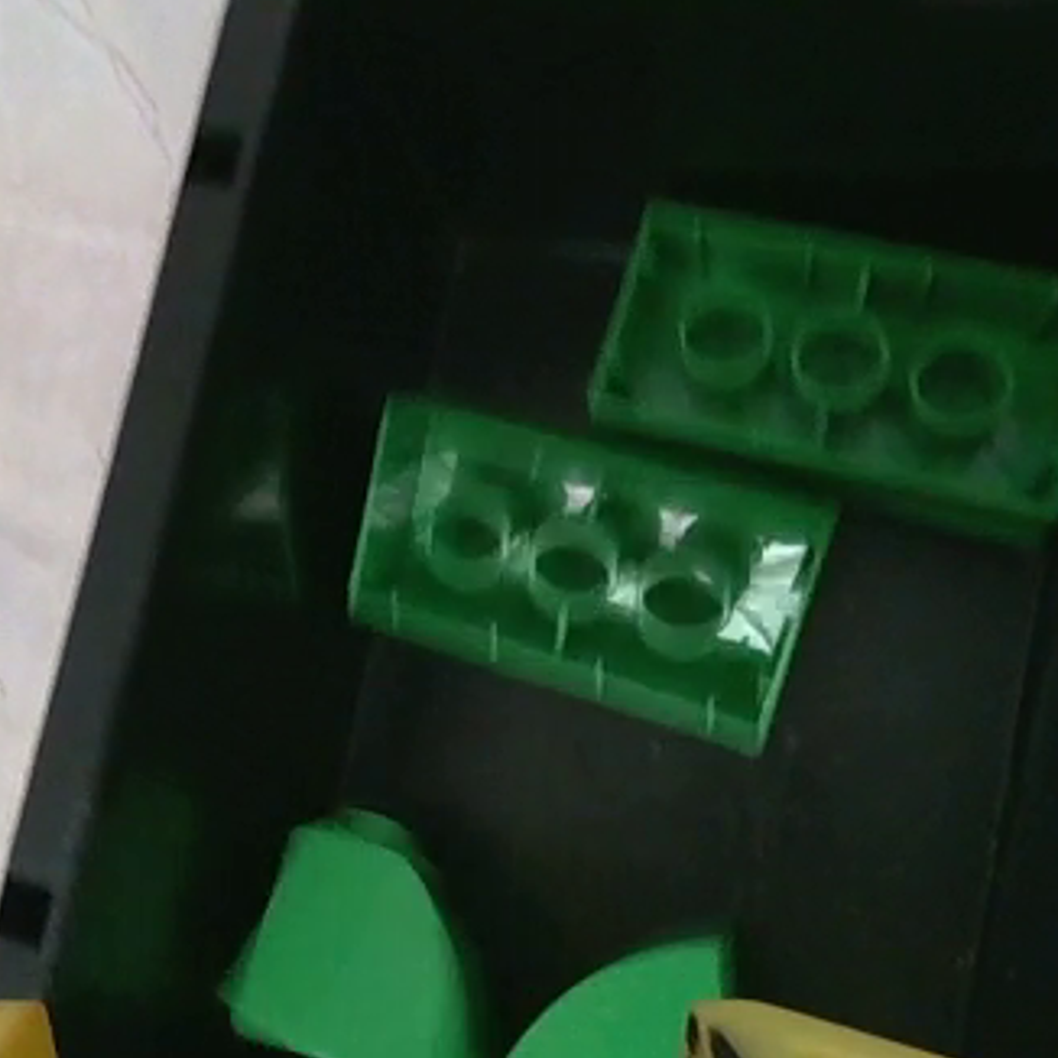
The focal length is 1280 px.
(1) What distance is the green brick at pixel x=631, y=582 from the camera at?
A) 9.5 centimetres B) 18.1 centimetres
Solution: B)
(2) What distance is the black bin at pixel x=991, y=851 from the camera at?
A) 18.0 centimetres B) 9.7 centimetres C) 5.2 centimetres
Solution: A)
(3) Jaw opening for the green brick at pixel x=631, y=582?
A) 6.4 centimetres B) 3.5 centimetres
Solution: B)
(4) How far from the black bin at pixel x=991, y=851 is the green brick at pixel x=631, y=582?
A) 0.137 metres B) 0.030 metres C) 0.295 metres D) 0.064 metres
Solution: D)
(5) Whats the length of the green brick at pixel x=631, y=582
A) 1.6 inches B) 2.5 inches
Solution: B)
